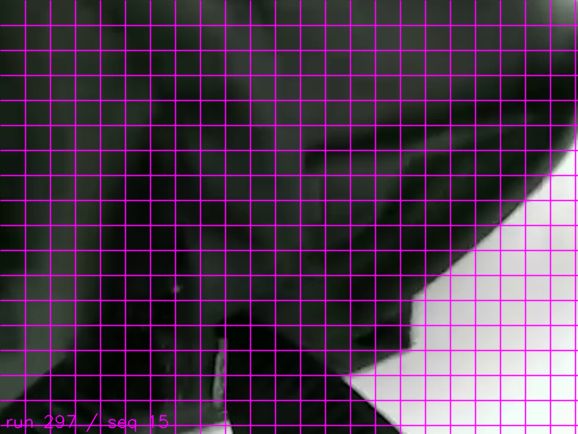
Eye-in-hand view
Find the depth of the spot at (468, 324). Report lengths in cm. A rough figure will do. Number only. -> 16
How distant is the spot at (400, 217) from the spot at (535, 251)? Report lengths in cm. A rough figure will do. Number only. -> 3
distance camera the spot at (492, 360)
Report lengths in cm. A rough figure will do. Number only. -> 16
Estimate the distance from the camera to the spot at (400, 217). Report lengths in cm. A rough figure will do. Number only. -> 14
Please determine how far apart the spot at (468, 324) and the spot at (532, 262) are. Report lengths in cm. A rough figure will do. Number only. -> 2
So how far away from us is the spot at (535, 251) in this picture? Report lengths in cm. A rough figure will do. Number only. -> 15
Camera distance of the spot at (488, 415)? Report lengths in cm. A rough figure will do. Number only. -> 17
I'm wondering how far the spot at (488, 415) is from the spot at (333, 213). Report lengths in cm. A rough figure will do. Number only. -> 7
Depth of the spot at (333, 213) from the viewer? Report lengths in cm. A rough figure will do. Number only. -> 13
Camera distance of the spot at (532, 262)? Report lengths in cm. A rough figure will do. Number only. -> 15
